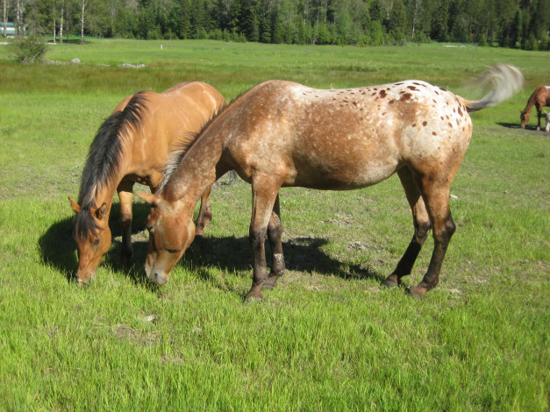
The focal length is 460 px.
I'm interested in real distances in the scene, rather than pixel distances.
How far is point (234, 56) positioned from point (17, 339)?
64776 mm

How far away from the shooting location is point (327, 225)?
741 cm

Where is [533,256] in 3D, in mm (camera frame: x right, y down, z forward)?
(3429, 668, 6133)

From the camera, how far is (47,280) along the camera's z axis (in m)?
4.87

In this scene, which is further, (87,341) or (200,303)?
(200,303)

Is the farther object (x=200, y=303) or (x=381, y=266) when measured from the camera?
(x=381, y=266)

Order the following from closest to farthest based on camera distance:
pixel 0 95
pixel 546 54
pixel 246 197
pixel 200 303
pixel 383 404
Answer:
1. pixel 383 404
2. pixel 200 303
3. pixel 246 197
4. pixel 0 95
5. pixel 546 54

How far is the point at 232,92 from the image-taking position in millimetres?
24703

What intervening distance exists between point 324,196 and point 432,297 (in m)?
4.54

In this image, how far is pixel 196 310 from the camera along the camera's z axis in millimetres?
4348

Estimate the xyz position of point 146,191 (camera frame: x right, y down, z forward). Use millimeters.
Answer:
(-2566, -288, 9211)

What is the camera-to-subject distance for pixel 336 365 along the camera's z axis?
3.44 metres

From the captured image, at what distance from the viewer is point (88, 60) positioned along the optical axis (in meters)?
50.3

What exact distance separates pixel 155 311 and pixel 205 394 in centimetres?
156

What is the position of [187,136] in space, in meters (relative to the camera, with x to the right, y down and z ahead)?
(-1.08, -0.86, 5.71)

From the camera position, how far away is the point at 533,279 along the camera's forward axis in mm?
5492

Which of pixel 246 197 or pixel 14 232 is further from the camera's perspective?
pixel 246 197

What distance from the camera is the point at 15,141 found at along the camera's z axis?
12.9 metres

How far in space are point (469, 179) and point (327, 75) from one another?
28.1 meters

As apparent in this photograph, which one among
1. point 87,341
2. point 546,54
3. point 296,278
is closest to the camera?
point 87,341

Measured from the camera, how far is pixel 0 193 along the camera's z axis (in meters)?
8.54

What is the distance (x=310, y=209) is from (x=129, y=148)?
382cm

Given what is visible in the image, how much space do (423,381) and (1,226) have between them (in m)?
5.99
